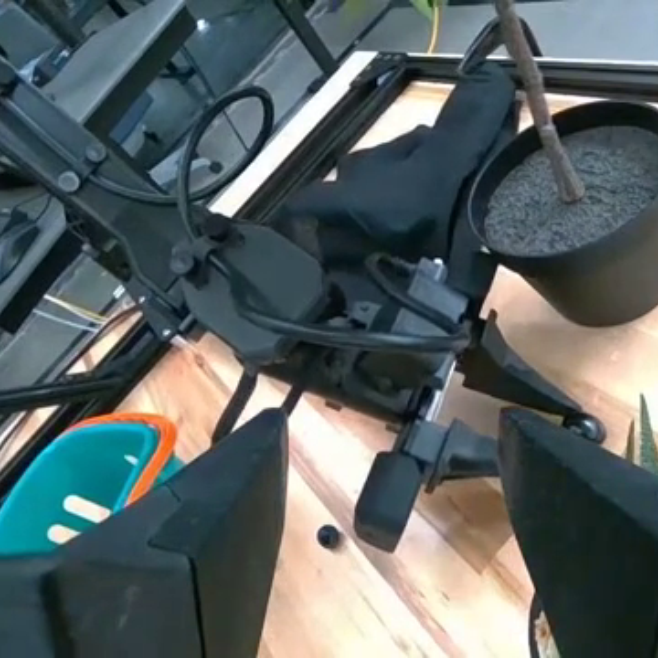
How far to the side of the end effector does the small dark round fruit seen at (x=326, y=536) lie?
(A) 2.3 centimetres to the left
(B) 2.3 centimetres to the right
A
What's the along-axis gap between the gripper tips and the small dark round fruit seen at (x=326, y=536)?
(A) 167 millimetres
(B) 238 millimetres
B
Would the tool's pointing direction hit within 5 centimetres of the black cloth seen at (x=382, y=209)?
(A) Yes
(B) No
A
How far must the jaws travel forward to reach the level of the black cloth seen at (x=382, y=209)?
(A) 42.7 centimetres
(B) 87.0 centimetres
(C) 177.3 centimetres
A
